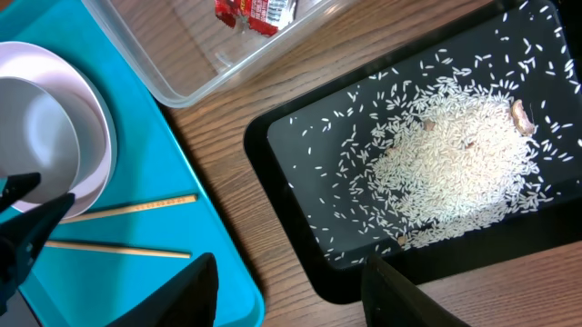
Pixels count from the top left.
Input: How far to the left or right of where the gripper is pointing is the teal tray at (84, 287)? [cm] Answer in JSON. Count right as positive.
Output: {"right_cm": -26.2}
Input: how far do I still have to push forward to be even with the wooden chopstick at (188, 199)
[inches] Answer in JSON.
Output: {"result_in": 7.7}
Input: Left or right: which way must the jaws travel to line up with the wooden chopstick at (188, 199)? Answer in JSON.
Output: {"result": "left"}
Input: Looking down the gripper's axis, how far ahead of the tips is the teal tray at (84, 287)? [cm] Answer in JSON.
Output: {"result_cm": 19.9}
